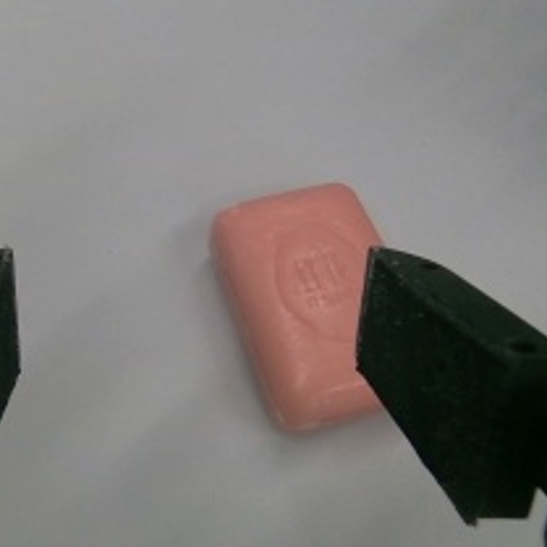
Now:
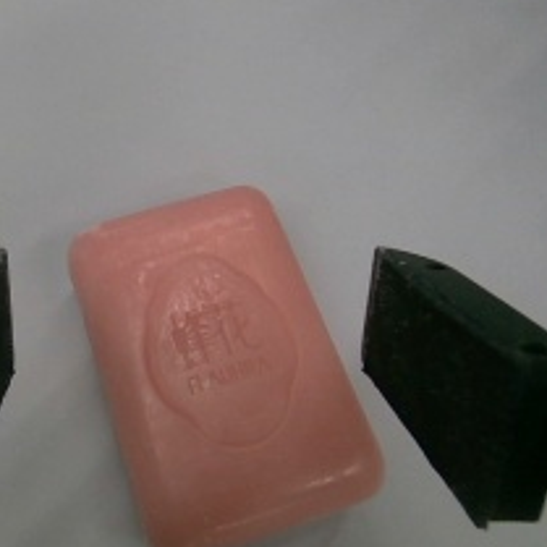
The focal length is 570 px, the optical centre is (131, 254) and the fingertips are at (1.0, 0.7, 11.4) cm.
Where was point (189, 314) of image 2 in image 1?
[306, 259]
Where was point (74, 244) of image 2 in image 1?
[218, 215]
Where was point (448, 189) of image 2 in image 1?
[479, 200]
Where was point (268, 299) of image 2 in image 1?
[358, 253]
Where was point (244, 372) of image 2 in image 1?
[346, 296]
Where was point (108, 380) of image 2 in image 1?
[248, 303]
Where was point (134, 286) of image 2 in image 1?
[266, 242]
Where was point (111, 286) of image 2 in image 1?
[249, 241]
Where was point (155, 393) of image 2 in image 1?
[285, 307]
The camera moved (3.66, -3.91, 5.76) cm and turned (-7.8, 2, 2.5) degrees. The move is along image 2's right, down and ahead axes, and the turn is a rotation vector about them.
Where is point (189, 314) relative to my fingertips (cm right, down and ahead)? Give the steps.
In image 1: (306, 259)
Lens distortion: small
Without the rotation = (306, 259) rotated by (7.8, -2, -2.5) degrees = (284, 174)
Shift in y = 174 - 314 = -140 px
Pixels from centre = 174 - 254 = -80 px
Depth = (focal length * move down - pixels from centre * move ahead) / shift = (570 * (-3.91) - (-80) * 5.76) / (-140) = (-2228.7 - (-460.8)) / (-140) = -1767.9 / (-140) = 12.6 cm
Right of the camera = (x - centre x) * depth / focal length = (189 - 131) * 12.6 / 570 = 1.3 cm
Down from the camera = (y - centre y) * depth / focal length = (314 - 254) * 12.6 / 570 = 1.3 cm
Offset = (right, down, depth) - fingertips = (1.3, 1.3, 12.6) - (1.0, 0.7, 11.4) = (0.3, 0.6, 1.2) cm
Between the fingers? maybe
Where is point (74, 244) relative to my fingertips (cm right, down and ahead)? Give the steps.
In image 1: (218, 215)
Lens distortion: small
Without the rotation = (218, 215) rotated by (7.8, -2, -2.5) degrees = (196, 133)
Shift in x = 196 - 74 = 122 px
Pixels from centre = 196 - 131 = 65 px
Depth = (focal length * move right - pixels from centre * move ahead) / shift = (570 * 3.66 - 65 * 5.76) / 122 = (2086.2 - 374.4) / 122 = 1711.8 / 122 = 14.0 cm
Right of the camera = (x - centre x) * depth / focal length = (74 - 131) * 14.0 / 570 = -1.4 cm
Down from the camera = (y - centre y) * depth / focal length = (244 - 254) * 14.0 / 570 = -0.2 cm
Offset = (right, down, depth) - fingertips = (-1.4, -0.2, 14.0) - (1.0, 0.7, 11.4) = (-2.4, -0.9, 2.6) cm
Between the fingers? no
